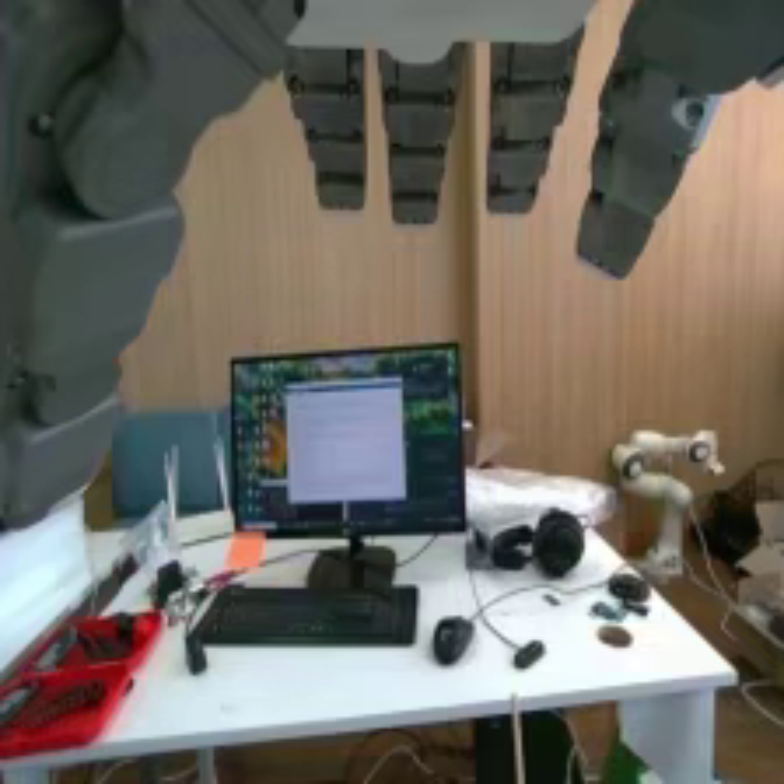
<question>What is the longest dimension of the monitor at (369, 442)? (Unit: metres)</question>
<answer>0.539m</answer>
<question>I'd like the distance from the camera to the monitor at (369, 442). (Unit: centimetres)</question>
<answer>111.4cm</answer>
